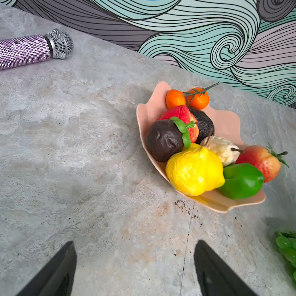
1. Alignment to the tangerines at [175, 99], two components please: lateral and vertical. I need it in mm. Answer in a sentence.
To center the tangerines at [175, 99] on the tool axis, the gripper moves 78 millimetres right and 31 millimetres up.
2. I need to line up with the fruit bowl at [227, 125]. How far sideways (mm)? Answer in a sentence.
Relative to the jaws, the side-to-side position of the fruit bowl at [227, 125] is 204 millimetres right.
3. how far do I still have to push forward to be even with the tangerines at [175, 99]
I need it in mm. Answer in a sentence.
Looking down the gripper's axis, the fingertips are behind the tangerines at [175, 99] by 255 millimetres.
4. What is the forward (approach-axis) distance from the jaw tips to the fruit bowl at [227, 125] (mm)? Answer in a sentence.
The approach depth from the fingertips to the fruit bowl at [227, 125] is about 284 millimetres.
